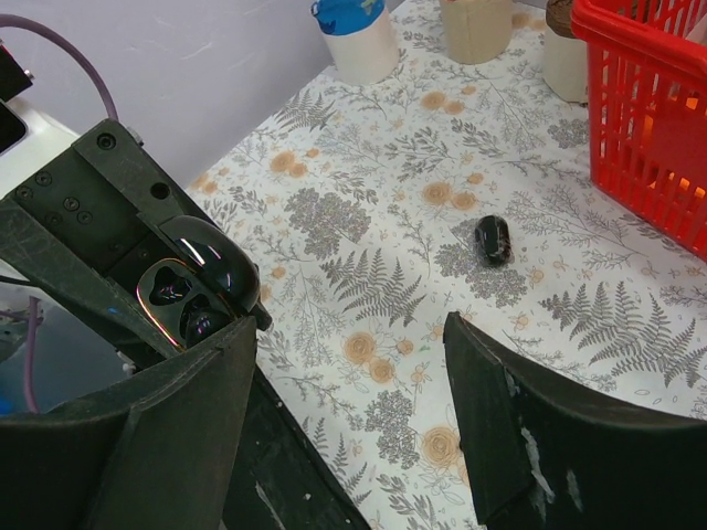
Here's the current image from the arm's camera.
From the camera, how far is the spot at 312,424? 20.0 inches.
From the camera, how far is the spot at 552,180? 21.8 inches.
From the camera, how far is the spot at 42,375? 27.0 inches.
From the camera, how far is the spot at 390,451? 18.4 inches.
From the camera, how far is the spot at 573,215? 20.5 inches.
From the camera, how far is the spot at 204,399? 3.9 inches.
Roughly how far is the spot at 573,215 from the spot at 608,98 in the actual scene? 6.2 inches.
